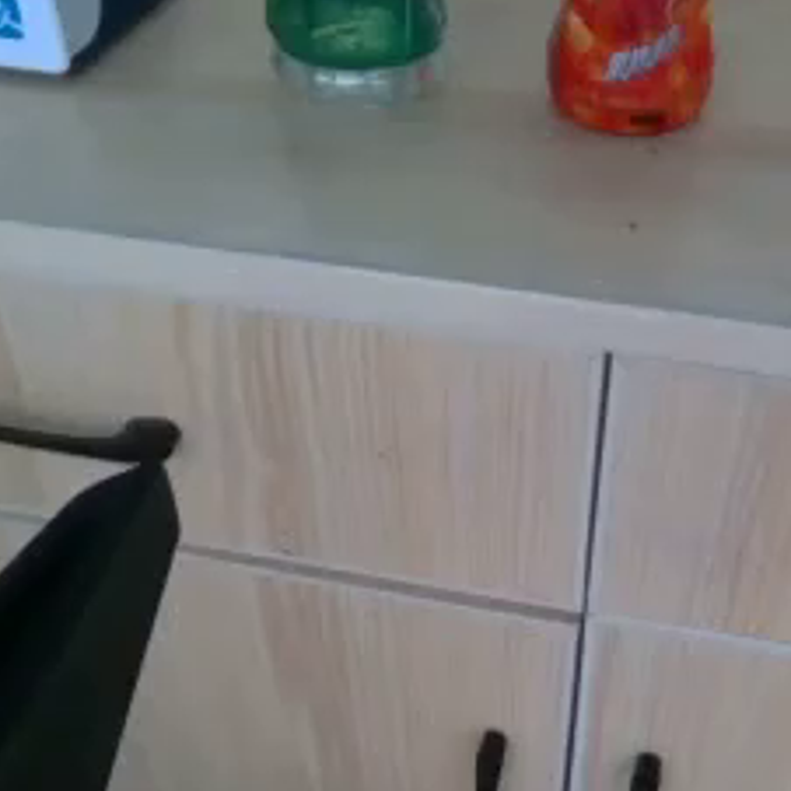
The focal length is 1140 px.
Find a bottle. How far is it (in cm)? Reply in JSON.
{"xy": [635, 47], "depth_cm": 38.0}
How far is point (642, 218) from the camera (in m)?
0.380
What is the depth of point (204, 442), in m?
0.391
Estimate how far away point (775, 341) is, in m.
0.343
